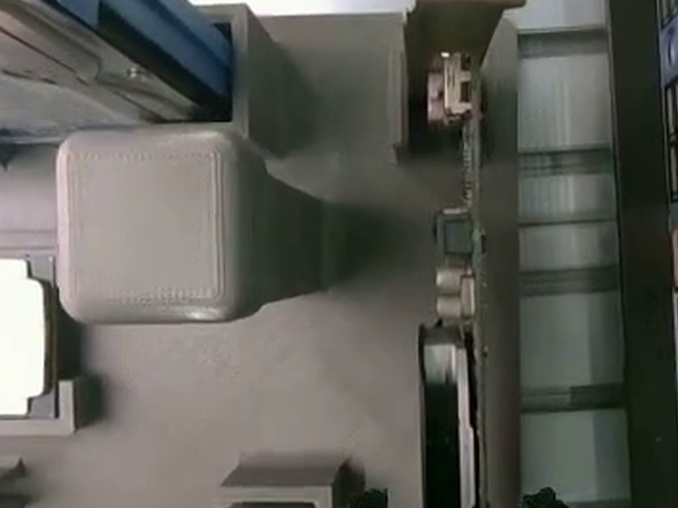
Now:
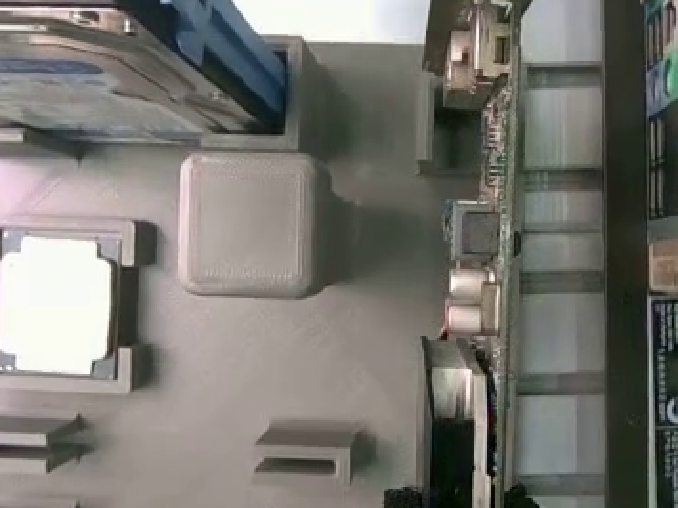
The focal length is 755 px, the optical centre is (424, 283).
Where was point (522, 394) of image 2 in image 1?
[525, 411]
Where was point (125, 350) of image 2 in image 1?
[66, 384]
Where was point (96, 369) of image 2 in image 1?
[33, 407]
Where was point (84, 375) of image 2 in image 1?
[20, 415]
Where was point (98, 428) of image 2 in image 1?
[40, 476]
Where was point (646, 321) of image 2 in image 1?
[672, 323]
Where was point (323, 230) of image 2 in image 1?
[256, 230]
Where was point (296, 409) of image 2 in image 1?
[270, 442]
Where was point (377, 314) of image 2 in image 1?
[357, 328]
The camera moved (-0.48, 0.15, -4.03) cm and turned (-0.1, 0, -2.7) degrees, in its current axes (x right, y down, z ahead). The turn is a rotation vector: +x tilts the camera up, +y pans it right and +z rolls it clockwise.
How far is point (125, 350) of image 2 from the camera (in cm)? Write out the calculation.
Same point in image 1: (66, 384)
Lens distortion: small
With the camera's turn undone = (66, 384) rotated by (0.1, 0, 2.7) degrees = (62, 366)
Disparity in x = 62 - 125 = -63 px
Pixels from centre = 62 - 424 = -362 px
Depth = (focal length · move right - pixels from centre · move ahead) / disparity = (755 · (-0.48) - (-362) · (-4.03)) / (-63) = (-362.4 - 1458.86) / (-63) = -1821.26 / (-63) = 28.9 cm
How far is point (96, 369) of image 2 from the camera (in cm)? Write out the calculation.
Same point in image 1: (33, 407)
Lens distortion: small
With the camera's turn undone = (33, 407) rotated by (0.1, 0, 2.7) degrees = (28, 387)
Disparity in x = 28 - 96 = -68 px
Pixels from centre = 28 - 424 = -396 px
Depth = (focal length · move right - pixels from centre · move ahead) / disparity = (755 · (-0.48) - (-396) · (-4.03)) / (-68) = (-362.4 - 1595.88) / (-68) = -1958.28 / (-68) = 28.8 cm
